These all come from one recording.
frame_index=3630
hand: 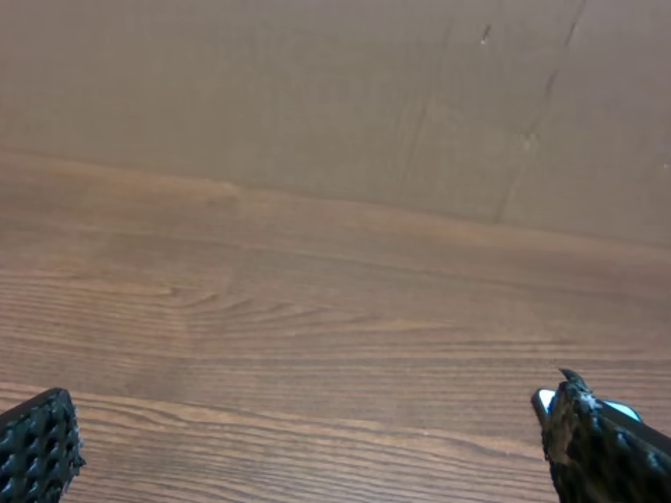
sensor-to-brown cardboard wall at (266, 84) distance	21.6 inches
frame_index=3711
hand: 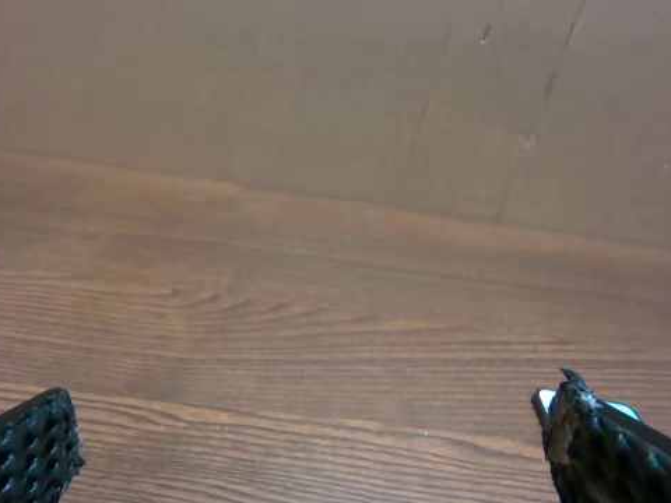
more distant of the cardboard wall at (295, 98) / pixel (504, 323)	the cardboard wall at (295, 98)
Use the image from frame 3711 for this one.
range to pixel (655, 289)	22.6 inches
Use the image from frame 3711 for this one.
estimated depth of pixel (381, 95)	22.4 inches
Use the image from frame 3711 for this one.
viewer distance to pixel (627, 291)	21.9 inches
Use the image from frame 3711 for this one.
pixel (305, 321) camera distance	15.1 inches
